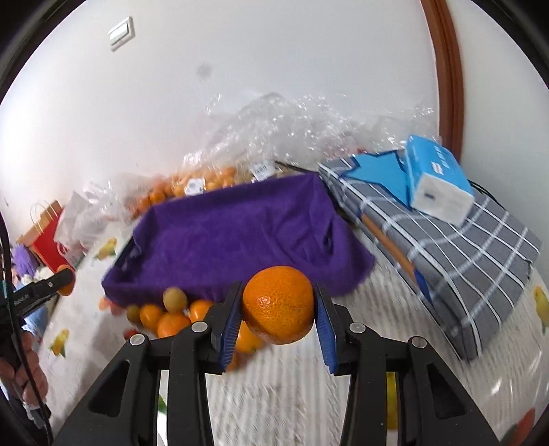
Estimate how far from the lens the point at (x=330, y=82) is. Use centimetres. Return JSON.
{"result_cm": 37.7}
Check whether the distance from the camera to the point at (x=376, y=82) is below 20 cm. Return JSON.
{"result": false}
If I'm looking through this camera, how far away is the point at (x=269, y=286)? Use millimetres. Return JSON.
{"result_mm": 99}
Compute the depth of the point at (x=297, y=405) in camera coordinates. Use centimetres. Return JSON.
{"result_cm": 12.7}
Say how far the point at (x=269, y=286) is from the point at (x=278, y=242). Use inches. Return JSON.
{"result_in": 6.8}
